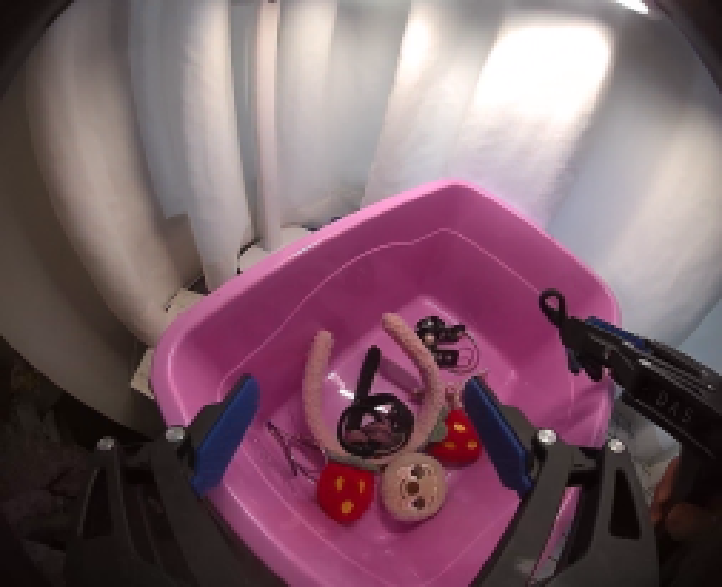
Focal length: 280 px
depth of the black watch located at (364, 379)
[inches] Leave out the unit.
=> 12.4
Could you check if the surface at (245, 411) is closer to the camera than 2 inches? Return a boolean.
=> False
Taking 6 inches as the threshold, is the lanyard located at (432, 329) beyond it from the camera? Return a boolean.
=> True
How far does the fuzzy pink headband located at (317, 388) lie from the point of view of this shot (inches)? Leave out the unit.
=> 9.9
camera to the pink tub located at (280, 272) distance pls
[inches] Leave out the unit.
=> 7.1
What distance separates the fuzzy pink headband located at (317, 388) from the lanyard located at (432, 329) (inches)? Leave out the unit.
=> 6.7
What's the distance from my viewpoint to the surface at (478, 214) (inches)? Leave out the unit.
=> 11.6
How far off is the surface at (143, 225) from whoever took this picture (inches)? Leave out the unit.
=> 10.3
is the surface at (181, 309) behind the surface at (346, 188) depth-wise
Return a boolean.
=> False
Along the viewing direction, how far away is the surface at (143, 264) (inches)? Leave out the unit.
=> 11.1
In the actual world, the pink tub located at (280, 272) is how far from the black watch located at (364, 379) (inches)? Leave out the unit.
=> 7.2
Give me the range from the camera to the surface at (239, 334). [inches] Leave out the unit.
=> 7.1
